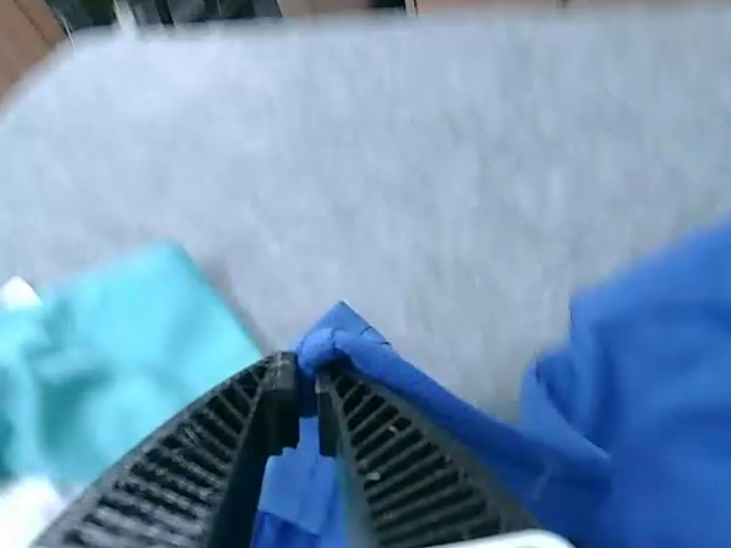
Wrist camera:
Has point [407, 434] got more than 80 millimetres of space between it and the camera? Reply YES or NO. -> YES
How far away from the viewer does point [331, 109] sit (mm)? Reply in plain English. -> Measured from the camera, point [331, 109] is 378 millimetres away.
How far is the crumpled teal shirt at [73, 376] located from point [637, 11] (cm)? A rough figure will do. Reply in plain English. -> As the crow flies, the crumpled teal shirt at [73, 376] to point [637, 11] is 35 centimetres.
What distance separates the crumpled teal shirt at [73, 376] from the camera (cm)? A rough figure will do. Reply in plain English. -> From the lens, the crumpled teal shirt at [73, 376] is about 24 centimetres away.
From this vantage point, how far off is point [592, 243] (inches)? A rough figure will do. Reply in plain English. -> In camera coordinates, point [592, 243] has a depth of 11 inches.
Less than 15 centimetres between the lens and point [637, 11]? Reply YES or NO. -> NO
